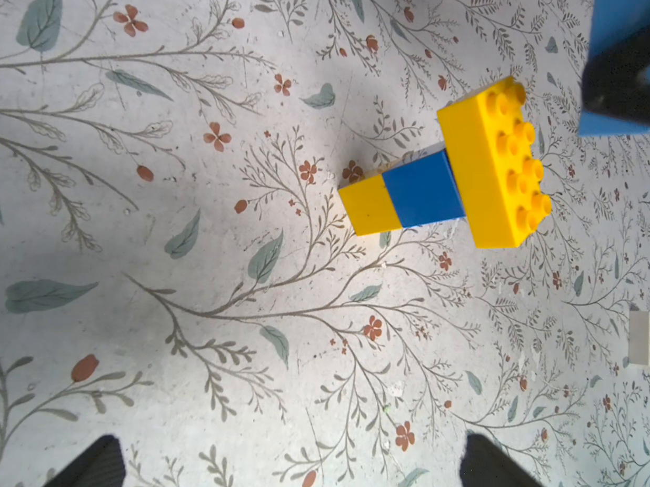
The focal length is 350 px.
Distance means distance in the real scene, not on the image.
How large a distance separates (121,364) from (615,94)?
0.631 feet

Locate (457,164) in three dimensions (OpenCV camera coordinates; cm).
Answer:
(5.4, -3.1, 15.5)

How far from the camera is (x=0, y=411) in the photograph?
0.120 metres

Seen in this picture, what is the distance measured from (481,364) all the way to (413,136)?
18.1cm

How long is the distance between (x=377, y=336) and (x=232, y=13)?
0.663 feet

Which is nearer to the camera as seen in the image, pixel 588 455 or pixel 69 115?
pixel 69 115

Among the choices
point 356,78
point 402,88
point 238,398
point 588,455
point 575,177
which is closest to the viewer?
point 238,398

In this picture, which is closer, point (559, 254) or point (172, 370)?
point (172, 370)

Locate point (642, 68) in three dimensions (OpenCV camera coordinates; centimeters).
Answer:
(7.7, -4.0, 9.6)

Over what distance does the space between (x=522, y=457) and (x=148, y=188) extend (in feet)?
1.196

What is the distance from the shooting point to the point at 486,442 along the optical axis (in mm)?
94

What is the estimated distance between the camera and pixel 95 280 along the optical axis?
0.470 feet

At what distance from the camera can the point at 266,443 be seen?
183 millimetres

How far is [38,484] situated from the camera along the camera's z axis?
4.92 inches

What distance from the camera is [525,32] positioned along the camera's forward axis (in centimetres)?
39.9

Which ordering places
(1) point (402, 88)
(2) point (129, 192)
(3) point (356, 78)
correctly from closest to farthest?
(2) point (129, 192)
(3) point (356, 78)
(1) point (402, 88)

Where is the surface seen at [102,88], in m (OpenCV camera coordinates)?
(-0.102, -0.066, 0.152)

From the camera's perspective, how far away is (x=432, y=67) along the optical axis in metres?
0.300

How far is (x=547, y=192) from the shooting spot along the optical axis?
39.7 cm

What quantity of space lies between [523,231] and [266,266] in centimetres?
12.2

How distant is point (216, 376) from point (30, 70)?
151 millimetres

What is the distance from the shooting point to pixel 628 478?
45.2 cm

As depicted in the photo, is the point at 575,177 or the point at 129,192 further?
the point at 575,177
